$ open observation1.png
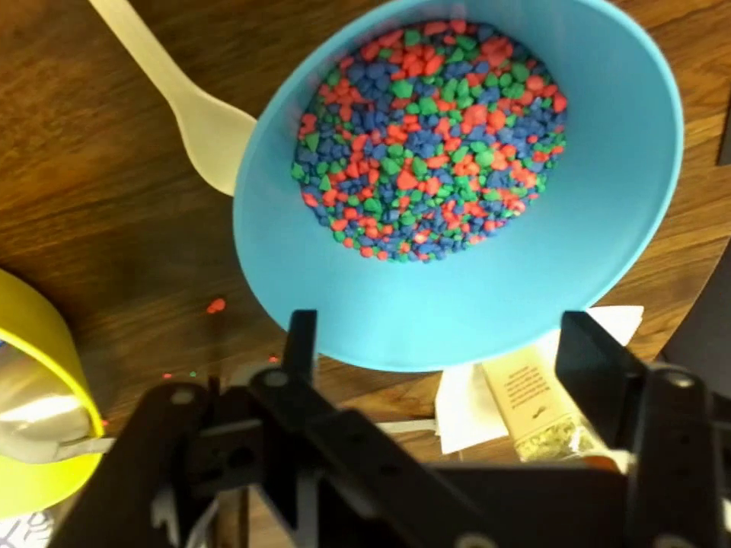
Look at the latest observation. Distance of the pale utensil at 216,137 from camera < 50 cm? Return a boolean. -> True
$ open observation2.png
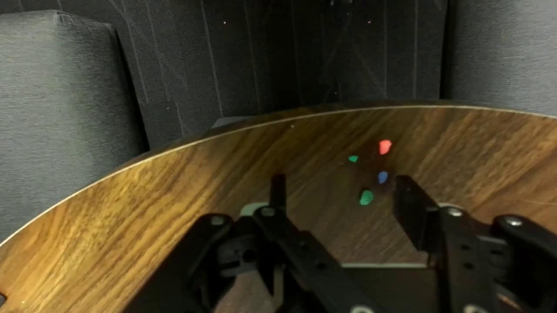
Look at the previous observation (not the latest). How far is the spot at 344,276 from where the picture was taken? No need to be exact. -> It's roughly 28 cm from the lens.
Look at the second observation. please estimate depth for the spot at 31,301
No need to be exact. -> Roughly 20 cm from the viewpoint.
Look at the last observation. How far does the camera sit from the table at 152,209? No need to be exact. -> The table at 152,209 sits about 18 cm away.
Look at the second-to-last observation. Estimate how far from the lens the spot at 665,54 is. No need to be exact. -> Somewhere near 26 cm.
